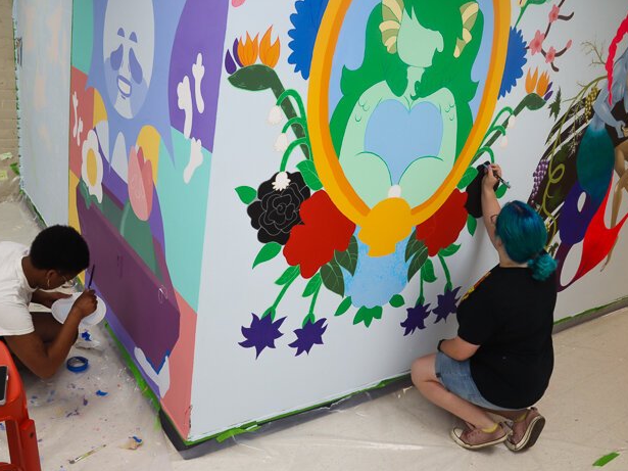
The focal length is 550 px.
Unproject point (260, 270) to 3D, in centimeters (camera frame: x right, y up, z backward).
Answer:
(-17, -11, -177)

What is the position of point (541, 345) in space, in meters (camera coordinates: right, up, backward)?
(0.83, -0.40, -2.01)

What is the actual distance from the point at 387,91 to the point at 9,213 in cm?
305

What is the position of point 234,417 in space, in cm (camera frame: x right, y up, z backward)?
(-28, -64, -194)

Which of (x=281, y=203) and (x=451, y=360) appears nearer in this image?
(x=281, y=203)

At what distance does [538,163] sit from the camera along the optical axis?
2392 mm

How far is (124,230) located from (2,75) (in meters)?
2.30

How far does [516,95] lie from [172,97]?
1.30 meters

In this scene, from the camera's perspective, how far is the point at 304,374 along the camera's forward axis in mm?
2064

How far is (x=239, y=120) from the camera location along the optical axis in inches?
60.6

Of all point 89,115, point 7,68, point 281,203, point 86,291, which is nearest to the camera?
point 281,203

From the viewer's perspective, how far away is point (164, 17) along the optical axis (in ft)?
5.69

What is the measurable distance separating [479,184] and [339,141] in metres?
0.73

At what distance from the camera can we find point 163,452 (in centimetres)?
189

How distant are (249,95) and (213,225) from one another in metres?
0.38

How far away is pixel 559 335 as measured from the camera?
3035 mm

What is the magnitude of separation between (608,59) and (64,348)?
8.32 ft

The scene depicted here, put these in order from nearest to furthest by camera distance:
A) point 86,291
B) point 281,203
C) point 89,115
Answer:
point 281,203
point 86,291
point 89,115

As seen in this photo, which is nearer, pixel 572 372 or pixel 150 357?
pixel 150 357

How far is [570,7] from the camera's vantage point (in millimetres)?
2158

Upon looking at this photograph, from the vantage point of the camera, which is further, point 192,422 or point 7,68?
point 7,68

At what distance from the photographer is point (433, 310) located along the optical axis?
7.67 ft

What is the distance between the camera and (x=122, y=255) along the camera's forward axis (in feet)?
7.46
